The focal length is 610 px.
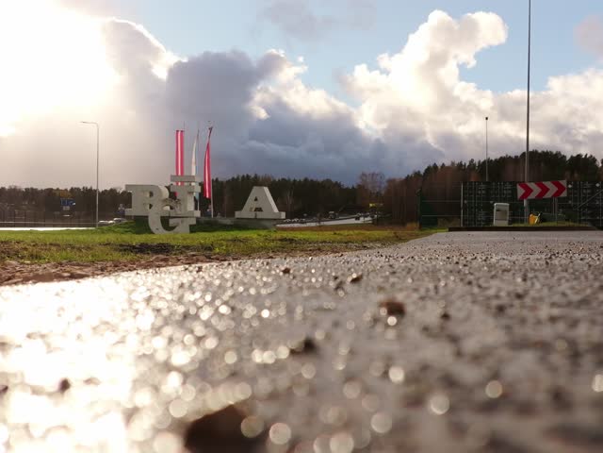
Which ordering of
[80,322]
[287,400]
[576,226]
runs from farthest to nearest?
[576,226]
[80,322]
[287,400]

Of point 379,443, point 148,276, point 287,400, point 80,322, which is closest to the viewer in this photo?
point 379,443

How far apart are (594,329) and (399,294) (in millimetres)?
1141

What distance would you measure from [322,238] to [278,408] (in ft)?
53.8

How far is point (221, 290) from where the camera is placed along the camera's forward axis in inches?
137

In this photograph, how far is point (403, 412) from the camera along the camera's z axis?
1.14 meters

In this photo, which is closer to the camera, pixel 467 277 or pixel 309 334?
pixel 309 334

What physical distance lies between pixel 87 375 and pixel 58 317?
123 cm

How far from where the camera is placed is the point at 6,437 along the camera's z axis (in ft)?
4.07

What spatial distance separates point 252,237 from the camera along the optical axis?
17.5 metres

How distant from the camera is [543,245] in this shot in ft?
30.0

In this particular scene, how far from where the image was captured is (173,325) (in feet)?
7.89

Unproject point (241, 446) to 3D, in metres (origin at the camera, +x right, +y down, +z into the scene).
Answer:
(-0.10, 0.38, 1.07)

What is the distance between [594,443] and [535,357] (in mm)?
552

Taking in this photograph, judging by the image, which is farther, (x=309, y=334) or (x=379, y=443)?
(x=309, y=334)

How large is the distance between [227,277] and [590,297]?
2520mm

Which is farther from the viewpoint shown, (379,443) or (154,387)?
(154,387)

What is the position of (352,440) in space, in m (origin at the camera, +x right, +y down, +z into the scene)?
(0.09, 0.36, 1.04)

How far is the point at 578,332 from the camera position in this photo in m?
1.72

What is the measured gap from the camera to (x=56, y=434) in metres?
1.23

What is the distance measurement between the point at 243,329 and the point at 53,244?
1093 cm

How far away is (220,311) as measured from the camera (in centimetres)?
266

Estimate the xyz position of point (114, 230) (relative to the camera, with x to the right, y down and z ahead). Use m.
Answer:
(-9.24, 0.21, 31.08)
